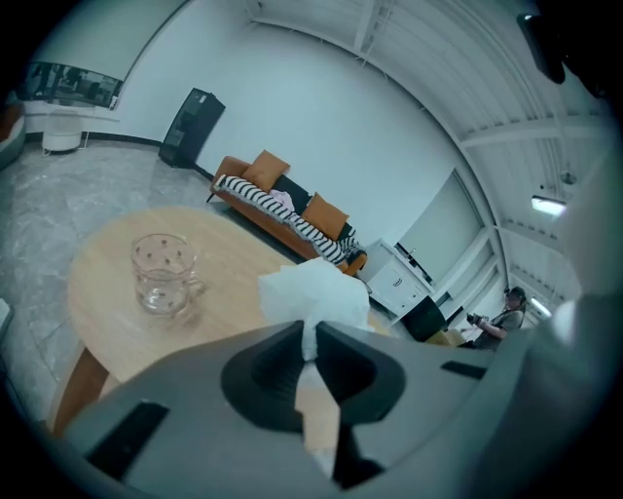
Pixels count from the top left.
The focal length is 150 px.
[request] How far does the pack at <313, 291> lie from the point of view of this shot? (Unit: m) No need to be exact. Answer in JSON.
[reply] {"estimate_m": 0.11}
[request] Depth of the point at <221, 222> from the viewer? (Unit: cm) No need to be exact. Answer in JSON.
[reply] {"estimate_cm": 44}
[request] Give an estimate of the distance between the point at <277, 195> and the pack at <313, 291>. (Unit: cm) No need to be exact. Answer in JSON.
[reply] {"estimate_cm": 164}
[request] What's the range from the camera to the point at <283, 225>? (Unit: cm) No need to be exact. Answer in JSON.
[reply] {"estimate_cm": 129}
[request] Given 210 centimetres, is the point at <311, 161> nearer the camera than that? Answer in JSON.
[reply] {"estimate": true}
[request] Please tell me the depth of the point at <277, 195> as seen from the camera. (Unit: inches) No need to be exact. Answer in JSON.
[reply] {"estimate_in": 62}
